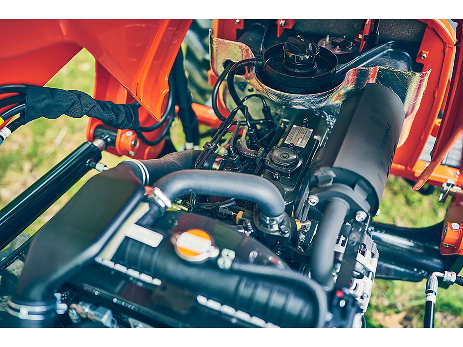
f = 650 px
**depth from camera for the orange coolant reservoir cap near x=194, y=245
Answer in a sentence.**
The orange coolant reservoir cap near x=194, y=245 sits about 85.3 cm away.

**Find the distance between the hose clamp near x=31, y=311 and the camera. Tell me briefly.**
84.4 cm or so.

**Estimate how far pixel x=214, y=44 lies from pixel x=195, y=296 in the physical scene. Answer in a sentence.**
That's roughly 54.7 cm.

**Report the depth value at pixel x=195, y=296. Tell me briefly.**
Approximately 85.0 cm.

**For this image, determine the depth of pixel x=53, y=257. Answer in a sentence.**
I'd estimate 84.7 cm.

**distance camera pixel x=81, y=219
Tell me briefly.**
86.9 cm from the camera.

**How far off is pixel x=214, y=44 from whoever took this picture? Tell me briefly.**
Maybe 121.9 cm.

